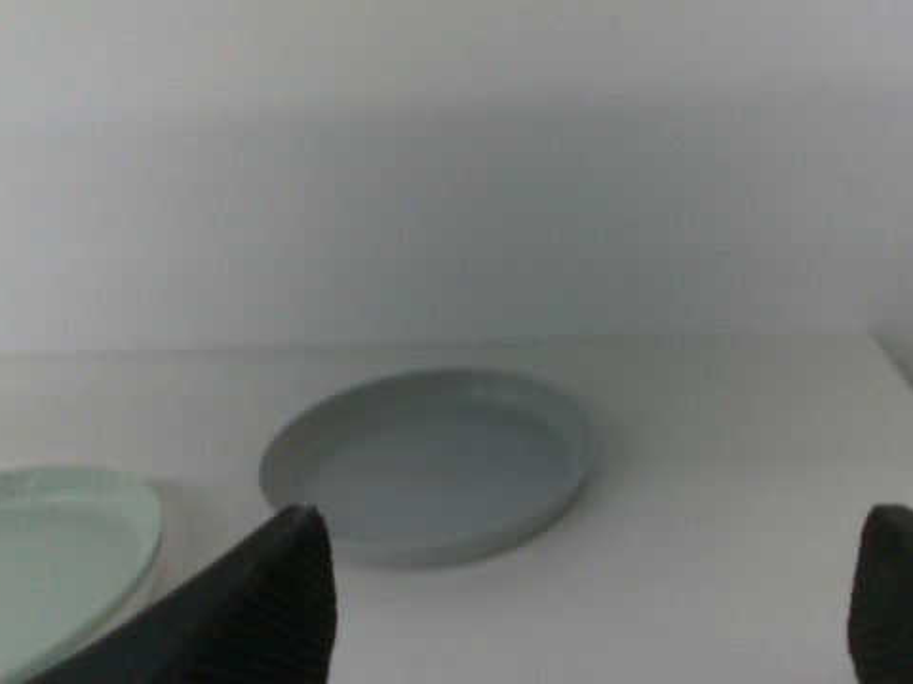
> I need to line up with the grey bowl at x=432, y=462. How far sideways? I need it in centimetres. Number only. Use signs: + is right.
-7.5
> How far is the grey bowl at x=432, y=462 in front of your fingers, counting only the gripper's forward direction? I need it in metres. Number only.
0.341
